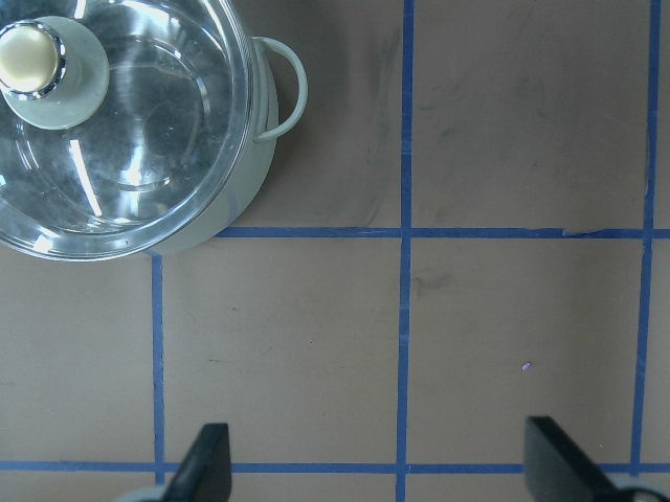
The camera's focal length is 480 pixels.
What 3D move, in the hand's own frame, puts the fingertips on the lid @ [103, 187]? Left: 210 mm, up: 88 mm and forward: 256 mm
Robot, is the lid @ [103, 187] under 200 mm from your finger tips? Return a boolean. False
